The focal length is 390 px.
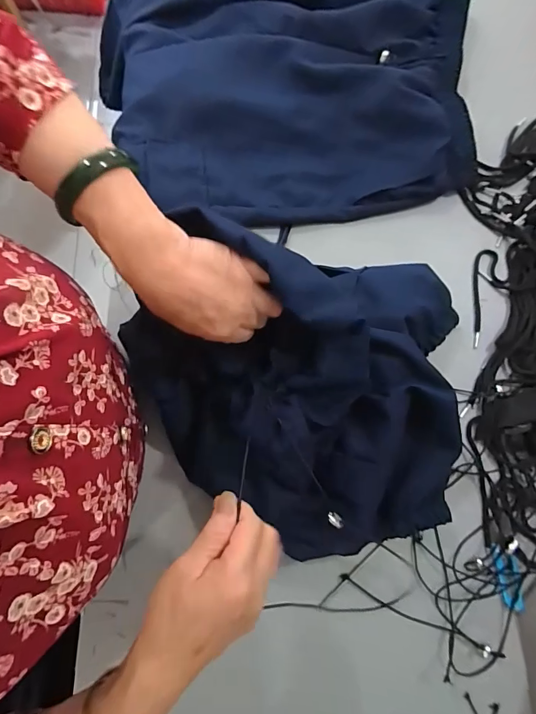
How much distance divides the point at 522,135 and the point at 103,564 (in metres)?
0.702

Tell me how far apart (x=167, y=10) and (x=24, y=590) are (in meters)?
0.683

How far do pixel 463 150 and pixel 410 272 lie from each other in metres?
0.187

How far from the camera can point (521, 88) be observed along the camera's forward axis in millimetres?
560

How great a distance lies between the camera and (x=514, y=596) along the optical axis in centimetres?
42.9

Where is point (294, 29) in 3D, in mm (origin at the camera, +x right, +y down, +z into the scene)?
(34, -429, 515)

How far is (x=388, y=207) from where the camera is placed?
1.673 ft

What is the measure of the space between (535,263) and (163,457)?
505 mm

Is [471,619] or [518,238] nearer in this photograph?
[471,619]

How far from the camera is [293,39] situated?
0.505 metres

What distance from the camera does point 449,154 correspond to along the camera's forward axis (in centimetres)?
49.3

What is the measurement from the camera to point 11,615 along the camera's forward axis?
0.207m

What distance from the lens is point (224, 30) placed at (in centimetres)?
52.0

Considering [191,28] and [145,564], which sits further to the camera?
[191,28]

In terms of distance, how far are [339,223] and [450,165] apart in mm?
153

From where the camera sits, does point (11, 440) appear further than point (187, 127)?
No

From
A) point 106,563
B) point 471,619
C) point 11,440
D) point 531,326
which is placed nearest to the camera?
point 11,440

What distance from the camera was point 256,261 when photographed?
30.8cm

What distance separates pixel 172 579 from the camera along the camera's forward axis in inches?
10.04

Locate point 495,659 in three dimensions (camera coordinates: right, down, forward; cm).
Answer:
(24.4, 32.4, 42.1)

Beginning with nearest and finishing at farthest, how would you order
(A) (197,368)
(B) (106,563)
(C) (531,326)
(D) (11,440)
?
(D) (11,440) → (B) (106,563) → (A) (197,368) → (C) (531,326)

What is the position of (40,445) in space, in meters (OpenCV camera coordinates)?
(-0.126, 0.049, 0.219)

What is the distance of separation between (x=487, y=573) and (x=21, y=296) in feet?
1.692
